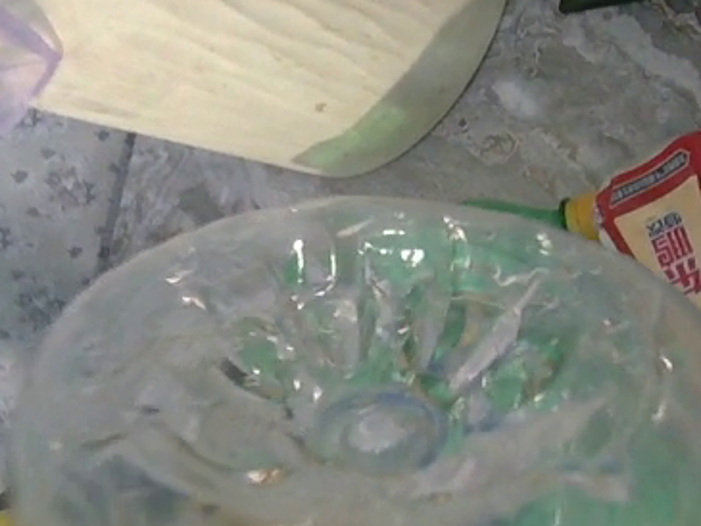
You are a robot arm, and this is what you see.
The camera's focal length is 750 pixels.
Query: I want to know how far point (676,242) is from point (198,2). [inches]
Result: 7.7in
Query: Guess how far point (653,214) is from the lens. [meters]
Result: 0.241m
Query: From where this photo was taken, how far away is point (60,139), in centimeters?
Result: 70.9cm
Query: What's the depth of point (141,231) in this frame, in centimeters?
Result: 65.7cm
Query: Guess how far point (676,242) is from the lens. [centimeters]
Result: 23.3cm
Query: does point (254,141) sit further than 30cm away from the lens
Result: yes
